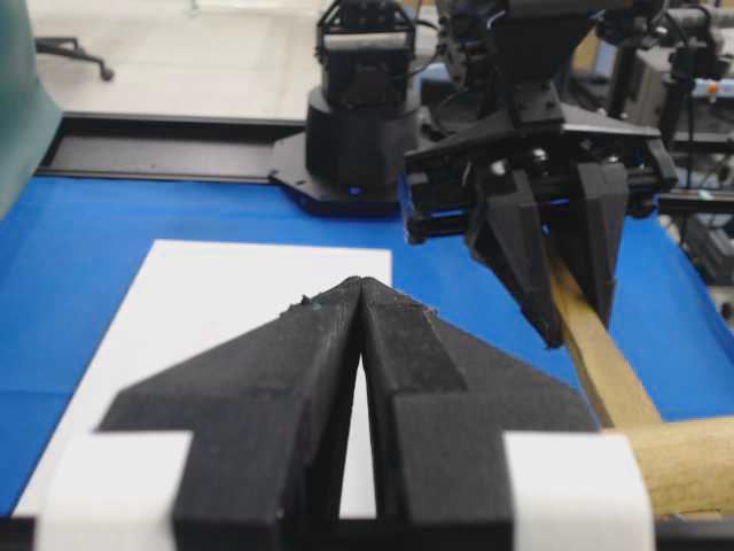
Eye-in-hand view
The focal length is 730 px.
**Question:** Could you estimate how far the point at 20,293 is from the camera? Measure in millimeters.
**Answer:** 604 millimeters

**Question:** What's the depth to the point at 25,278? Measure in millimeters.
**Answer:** 622 millimeters

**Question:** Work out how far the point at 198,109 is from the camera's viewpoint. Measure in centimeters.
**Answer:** 326.1 centimeters

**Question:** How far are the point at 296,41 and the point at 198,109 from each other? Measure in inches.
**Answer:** 45.8 inches

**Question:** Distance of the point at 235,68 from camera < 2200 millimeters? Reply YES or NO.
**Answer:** NO

